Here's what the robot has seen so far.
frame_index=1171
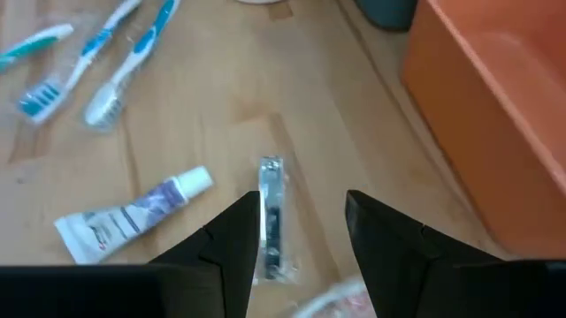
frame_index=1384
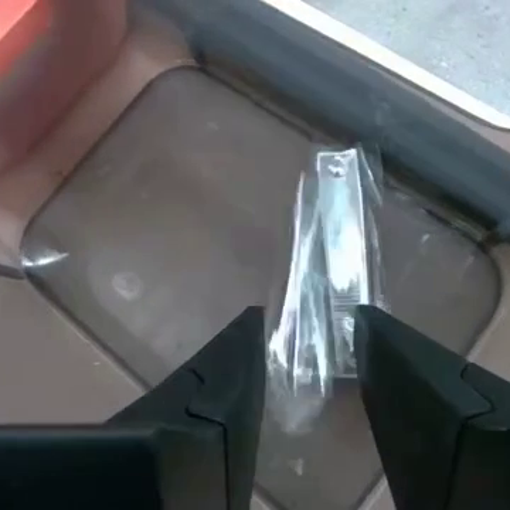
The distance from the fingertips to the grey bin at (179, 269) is 93 millimetres.
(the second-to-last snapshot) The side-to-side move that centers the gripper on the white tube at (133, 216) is 103 millimetres to the left.
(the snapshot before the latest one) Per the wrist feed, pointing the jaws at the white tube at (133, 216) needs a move down.
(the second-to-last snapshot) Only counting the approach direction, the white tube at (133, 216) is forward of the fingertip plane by 58 millimetres.
